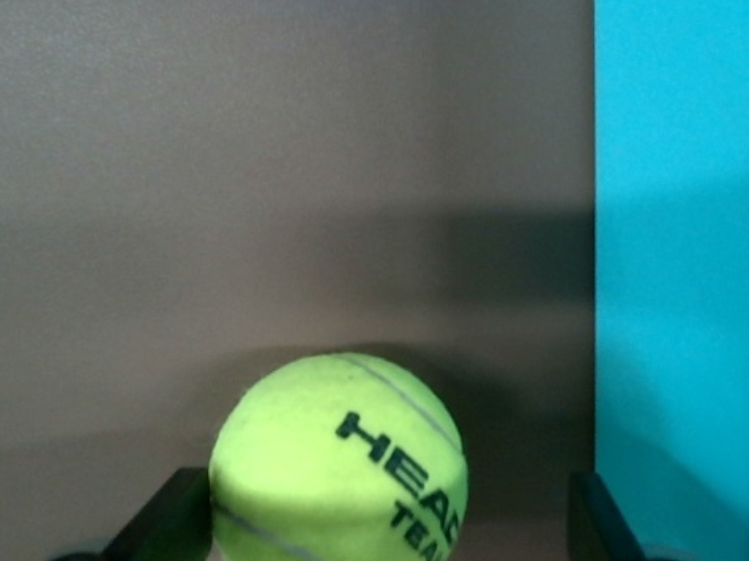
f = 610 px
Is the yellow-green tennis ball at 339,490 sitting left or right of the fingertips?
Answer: left
